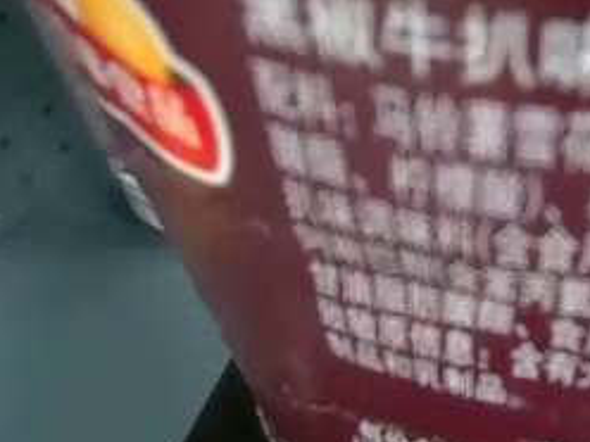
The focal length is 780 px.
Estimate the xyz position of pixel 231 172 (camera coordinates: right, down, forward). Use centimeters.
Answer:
(-0.3, -0.3, 4.6)

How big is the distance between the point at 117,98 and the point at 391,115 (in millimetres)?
18

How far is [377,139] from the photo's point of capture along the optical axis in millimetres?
40

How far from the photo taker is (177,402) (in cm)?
31.8

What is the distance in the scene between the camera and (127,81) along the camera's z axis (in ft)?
0.155

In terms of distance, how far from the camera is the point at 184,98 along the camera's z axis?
0.045m

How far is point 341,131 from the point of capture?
4.0cm

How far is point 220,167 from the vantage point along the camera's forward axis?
0.047 m

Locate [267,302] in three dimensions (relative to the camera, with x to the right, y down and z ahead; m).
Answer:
(-0.002, 0.006, 0.054)

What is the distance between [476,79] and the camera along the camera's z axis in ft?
0.117

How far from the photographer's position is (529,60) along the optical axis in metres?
0.034

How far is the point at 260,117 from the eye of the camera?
42 millimetres

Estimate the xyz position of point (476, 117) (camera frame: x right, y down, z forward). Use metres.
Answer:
(0.009, -0.005, 0.037)
